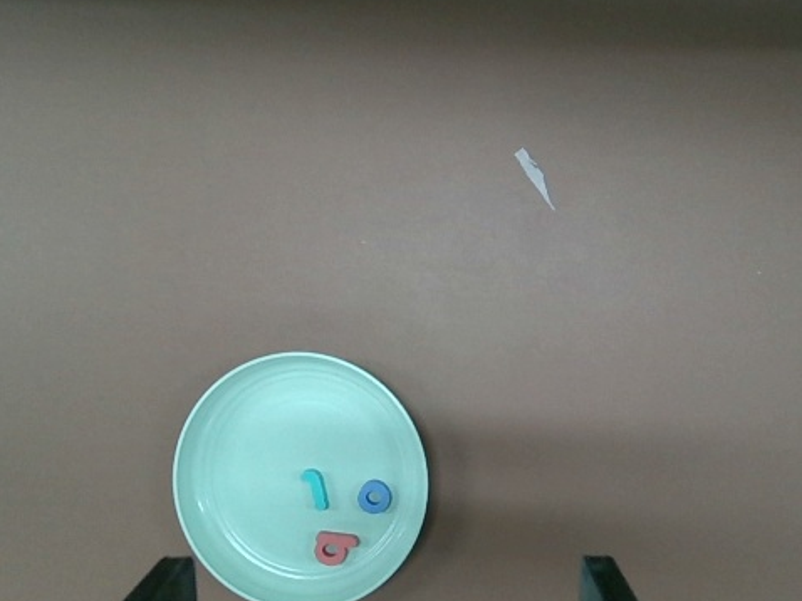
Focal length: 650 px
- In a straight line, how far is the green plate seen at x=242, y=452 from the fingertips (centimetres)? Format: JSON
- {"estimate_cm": 38.4}
